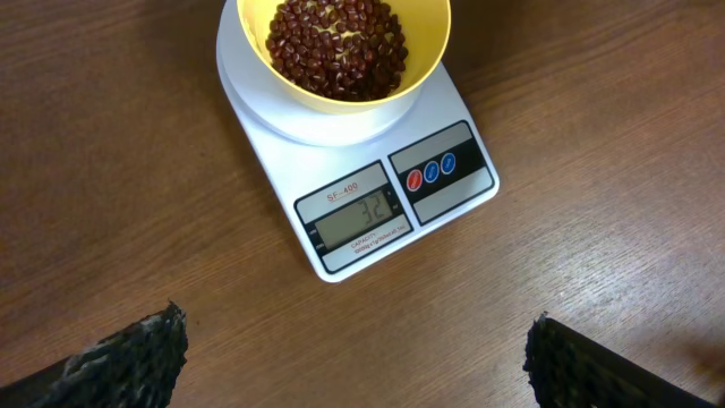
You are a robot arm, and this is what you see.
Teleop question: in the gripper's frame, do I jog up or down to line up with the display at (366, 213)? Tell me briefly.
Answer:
Move the gripper down.
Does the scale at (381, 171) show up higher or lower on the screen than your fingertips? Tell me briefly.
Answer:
In the picture, the scale at (381, 171) appears higher than the fingertips.
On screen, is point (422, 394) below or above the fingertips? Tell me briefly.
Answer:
Point (422, 394) appears below the fingertips in the frame.
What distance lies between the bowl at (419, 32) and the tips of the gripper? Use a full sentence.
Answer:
From the fingertips, the distance to the bowl at (419, 32) comes to 8.1in.
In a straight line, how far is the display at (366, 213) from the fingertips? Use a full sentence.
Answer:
The Euclidean distance from the gripper fingertips to the display at (366, 213) is 6.4in.
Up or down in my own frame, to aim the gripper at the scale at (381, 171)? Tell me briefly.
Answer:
You'd move down.
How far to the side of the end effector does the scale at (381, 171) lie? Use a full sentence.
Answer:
The horizontal offset in the image from the tool tip to the scale at (381, 171) is 0.5in to the right.
